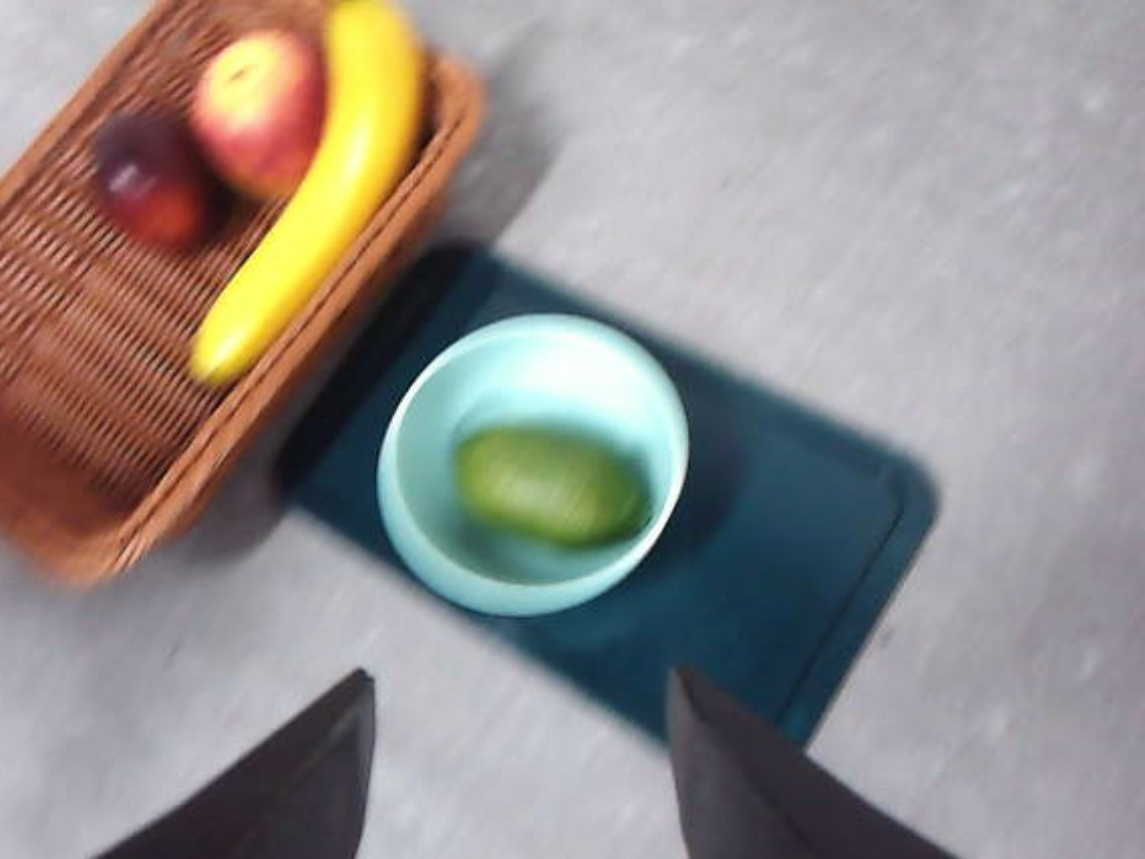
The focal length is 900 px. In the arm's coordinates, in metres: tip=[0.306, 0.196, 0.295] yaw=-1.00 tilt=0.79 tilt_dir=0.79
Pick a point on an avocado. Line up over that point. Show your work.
Avocado: at (550, 483)
Spot straight below the gripper: (654, 803)
Error right in the image ~ -0.030 m
Error up in the image ~ 0.113 m
Image right, in the arm's axes = (cos(yaw), sin(yaw)) = (cos(-1.00), sin(-1.00)) = (0.540, -0.841)
Image up, in the arm's axes = (-sin(yaw), cos(yaw)) = (0.841, 0.540)
Move = error right * image right + error up * image up = -0.030 * (0.540, -0.841) + 0.113 * (0.841, 0.540) = (0.079, 0.086) m
Goal = tip + move = (0.306, 0.196) + (0.079, 0.086) = (0.385, 0.282) m
Length of the move = sqrt(0.079**2 + 0.086**2) = 0.117 m
Lined up to begin with (within 0.02 m)? 0.117 >= 0.02, so no
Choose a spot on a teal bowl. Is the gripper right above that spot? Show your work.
Teal bowl: at (530, 355)
Spot straight below the gripper: (654, 803)
Error right in the image ~ -0.038 m
Error up in the image ~ 0.172 m
Image right, in the arm's axes = (cos(yaw), sin(yaw)) = (cos(-1.00), sin(-1.00)) = (0.540, -0.841)
Image up, in the arm's axes = (-sin(yaw), cos(yaw)) = (0.841, 0.540)
Move = error right * image right + error up * image up = -0.038 * (0.540, -0.841) + 0.172 * (0.841, 0.540) = (0.124, 0.125) m
Goal = tip + move = (0.306, 0.196) + (0.124, 0.125) = (0.430, 0.321) m
Length of the move = sqrt(0.124**2 + 0.125**2) = 0.176 m
Lined up (within 0.02 m)? 0.176 >= 0.02, so no
